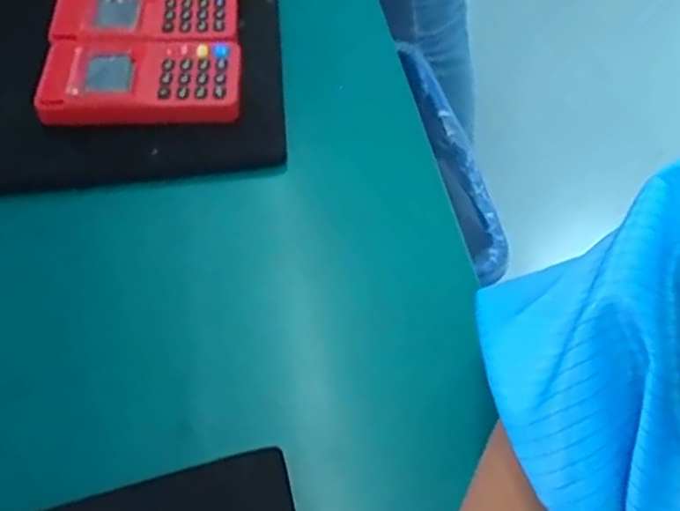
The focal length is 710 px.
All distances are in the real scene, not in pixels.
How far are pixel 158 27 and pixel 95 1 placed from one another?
0.05 meters

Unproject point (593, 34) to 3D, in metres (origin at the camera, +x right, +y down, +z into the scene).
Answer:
(0.746, -0.650, 2.079)

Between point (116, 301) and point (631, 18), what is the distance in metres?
2.02

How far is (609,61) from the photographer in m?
2.09

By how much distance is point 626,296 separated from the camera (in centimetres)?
22.1

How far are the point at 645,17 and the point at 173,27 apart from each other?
1.92 metres

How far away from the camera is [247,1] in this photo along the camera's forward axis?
51.5 cm

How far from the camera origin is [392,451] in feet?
1.57

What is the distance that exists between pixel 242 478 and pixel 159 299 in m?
0.17

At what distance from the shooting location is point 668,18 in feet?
6.58

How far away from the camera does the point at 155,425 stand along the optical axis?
1.382 feet

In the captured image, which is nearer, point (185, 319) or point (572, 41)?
point (185, 319)

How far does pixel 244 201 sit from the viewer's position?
1.552ft

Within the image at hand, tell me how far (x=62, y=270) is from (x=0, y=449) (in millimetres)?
109

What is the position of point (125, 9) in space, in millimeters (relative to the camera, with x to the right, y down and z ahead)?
(-145, -167, 478)

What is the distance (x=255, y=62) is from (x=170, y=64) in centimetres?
6.5

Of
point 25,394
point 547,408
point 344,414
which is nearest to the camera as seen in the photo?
point 547,408

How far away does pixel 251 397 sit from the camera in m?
0.46

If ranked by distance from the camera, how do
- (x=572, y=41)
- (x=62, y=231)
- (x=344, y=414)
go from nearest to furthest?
(x=62, y=231), (x=344, y=414), (x=572, y=41)

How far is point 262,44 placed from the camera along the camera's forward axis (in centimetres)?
49.6

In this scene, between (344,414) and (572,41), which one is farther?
(572,41)

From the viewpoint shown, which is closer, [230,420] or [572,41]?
[230,420]

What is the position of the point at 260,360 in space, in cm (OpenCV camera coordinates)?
(-5.3, 7.0, 46.6)
